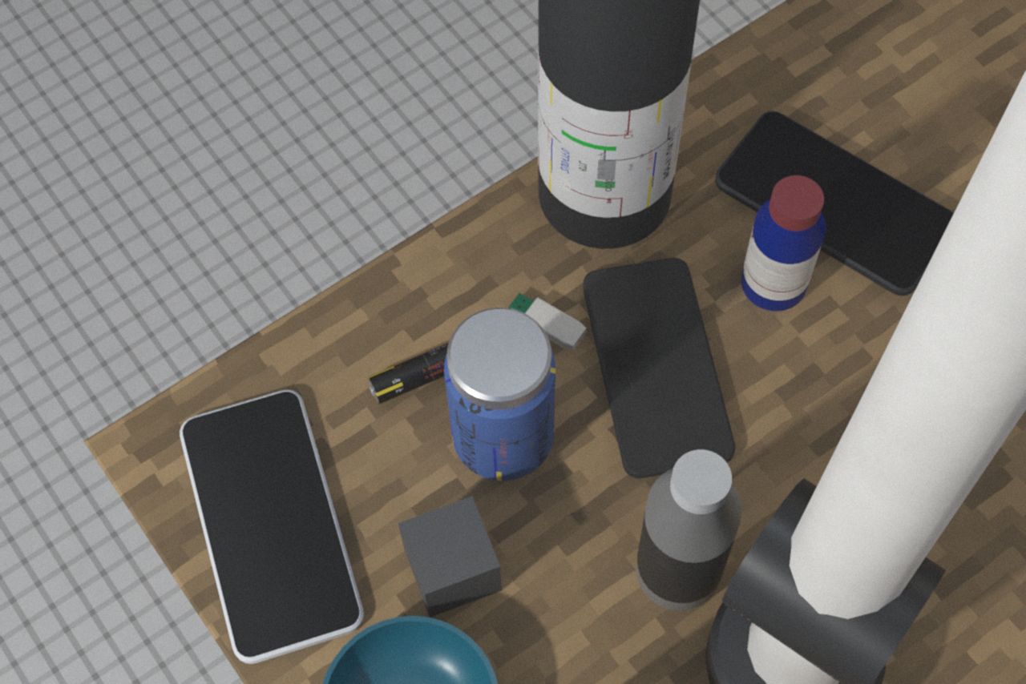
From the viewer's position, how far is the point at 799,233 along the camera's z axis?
927mm

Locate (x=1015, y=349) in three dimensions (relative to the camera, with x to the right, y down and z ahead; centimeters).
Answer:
(17.1, 0.3, 54.1)

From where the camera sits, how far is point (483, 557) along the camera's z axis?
2.907 ft

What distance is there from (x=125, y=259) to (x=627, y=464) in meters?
1.29

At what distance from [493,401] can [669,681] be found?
0.20 meters

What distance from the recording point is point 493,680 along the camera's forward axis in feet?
2.86

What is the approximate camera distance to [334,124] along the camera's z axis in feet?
7.14

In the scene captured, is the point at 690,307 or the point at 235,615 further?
the point at 690,307

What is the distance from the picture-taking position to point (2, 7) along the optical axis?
89.50 inches

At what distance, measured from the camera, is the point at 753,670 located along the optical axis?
0.87 m

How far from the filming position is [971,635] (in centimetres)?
90.8

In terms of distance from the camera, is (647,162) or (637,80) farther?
(647,162)

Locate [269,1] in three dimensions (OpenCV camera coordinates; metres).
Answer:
(-0.349, -0.489, 2.272)

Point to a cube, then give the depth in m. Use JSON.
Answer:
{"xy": [450, 557], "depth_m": 0.886}

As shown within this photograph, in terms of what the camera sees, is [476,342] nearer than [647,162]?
Yes

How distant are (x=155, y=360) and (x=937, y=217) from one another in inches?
48.90

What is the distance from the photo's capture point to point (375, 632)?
34.94 inches

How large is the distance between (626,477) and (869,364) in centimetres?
17.1

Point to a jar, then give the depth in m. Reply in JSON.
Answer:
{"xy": [501, 393], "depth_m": 0.849}
